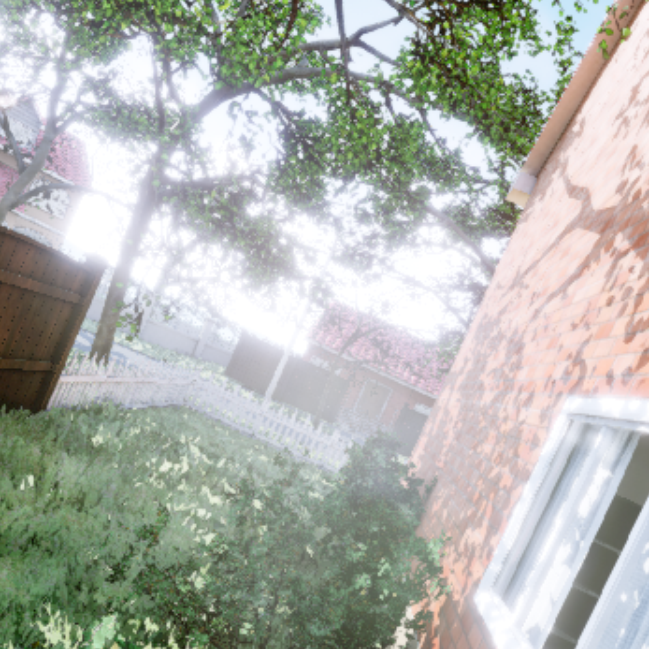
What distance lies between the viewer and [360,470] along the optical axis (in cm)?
389

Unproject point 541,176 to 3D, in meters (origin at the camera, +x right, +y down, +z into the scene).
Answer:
(3.53, -2.29, 9.95)

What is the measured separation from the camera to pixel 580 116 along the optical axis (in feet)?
28.7

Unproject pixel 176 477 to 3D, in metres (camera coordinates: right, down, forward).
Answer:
(-2.05, 2.20, 8.25)

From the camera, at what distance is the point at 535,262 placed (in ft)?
22.8

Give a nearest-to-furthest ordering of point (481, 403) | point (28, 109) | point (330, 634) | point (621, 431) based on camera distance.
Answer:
point (621, 431) → point (330, 634) → point (481, 403) → point (28, 109)

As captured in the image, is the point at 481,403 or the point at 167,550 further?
the point at 481,403

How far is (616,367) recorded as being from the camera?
318 centimetres

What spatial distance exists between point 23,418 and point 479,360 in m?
5.87

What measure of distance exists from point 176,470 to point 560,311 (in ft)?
19.4

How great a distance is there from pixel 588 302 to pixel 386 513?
208 cm

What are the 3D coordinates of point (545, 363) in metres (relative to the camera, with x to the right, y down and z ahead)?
(1.72, 0.33, 4.57)

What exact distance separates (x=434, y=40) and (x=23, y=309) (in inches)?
327

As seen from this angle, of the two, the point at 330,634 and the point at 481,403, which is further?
the point at 481,403

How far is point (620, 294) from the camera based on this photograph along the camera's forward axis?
3.68 metres

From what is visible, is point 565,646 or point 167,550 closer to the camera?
point 565,646

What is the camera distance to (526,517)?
342 cm

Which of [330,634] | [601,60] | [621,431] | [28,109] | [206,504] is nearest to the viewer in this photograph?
[621,431]

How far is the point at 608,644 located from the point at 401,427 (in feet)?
94.0

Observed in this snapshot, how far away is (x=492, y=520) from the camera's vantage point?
3.96 m

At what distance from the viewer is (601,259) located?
444cm

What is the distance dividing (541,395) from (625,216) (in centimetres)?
142

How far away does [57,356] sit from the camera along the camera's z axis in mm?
8676
